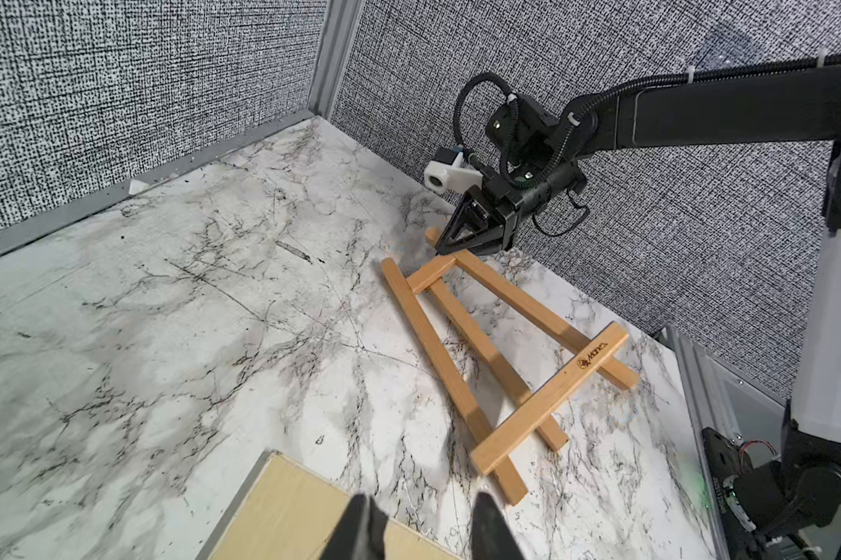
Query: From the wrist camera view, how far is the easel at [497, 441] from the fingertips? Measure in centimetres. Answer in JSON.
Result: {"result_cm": 27.7}
